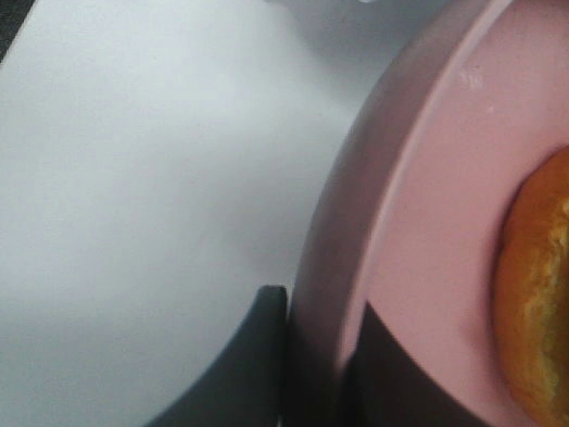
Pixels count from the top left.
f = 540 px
Operator: Give me the range from the camera to the spot at pixel [485, 240]. Give it in metres. Digits only.
Robot: 0.149
Operator: How far is the spot at pixel [24, 102] from me, looking through this camera in metres? Digits only.
Robot: 0.238
Operator: the spot at pixel [287, 139] further from lens than the spot at pixel [264, 371]
Robot: yes
Operator: At what distance from the camera does the spot at pixel [86, 343] appear in metres? Digits only.
Robot: 0.266
Operator: How far from the camera would you say the spot at pixel [368, 327] is in metres? Digits only.
Robot: 0.097
